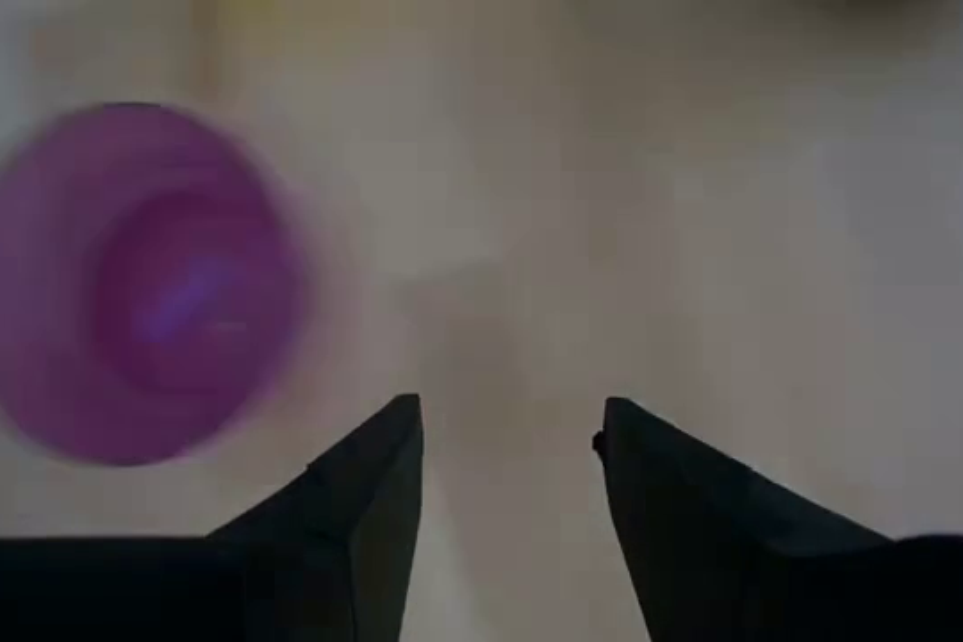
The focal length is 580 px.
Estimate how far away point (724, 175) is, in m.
0.221
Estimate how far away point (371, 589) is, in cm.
6.9
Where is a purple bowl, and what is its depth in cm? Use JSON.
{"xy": [134, 275], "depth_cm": 22.9}
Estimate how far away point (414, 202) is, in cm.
22.7
